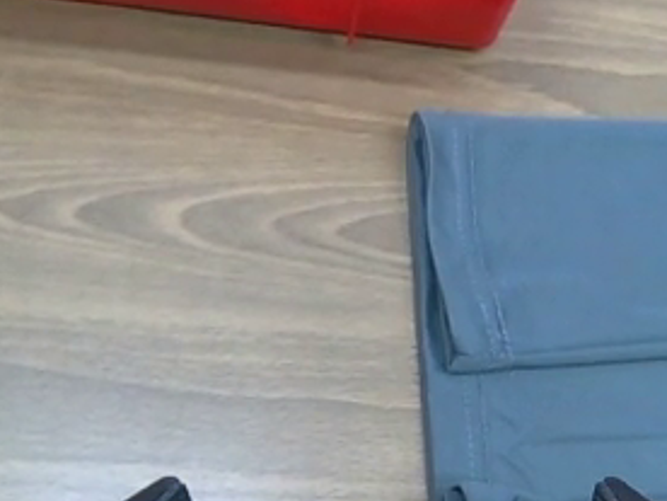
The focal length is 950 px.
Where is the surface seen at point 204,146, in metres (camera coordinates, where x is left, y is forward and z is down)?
(0.047, 0.363, -0.037)

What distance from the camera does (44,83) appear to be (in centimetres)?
36.8

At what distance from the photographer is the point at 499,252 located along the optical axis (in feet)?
1.158

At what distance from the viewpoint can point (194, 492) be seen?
31.1 cm

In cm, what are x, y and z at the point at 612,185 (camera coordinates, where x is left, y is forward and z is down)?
(-11.0, 37.0, -2.6)

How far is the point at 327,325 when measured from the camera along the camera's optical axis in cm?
33.9

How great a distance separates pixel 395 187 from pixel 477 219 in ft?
0.109

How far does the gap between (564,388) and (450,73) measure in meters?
0.135

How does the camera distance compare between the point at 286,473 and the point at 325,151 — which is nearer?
the point at 286,473

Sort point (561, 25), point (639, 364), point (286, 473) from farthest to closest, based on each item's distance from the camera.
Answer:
1. point (561, 25)
2. point (639, 364)
3. point (286, 473)

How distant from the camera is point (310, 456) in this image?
0.319m

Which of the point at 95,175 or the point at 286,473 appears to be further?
the point at 95,175

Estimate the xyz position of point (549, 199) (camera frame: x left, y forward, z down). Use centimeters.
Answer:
(-8.4, 36.5, -1.9)

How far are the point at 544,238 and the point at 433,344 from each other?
0.062 metres

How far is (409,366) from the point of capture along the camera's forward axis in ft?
1.101

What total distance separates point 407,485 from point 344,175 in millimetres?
119

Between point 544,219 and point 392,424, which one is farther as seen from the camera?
point 544,219

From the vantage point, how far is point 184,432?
319 millimetres

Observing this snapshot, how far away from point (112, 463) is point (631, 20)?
0.277 metres

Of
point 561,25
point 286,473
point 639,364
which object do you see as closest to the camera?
point 286,473

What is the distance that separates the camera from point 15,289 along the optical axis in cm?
33.4

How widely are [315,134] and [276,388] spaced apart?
10.1 centimetres

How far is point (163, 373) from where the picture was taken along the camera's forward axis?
0.327 meters
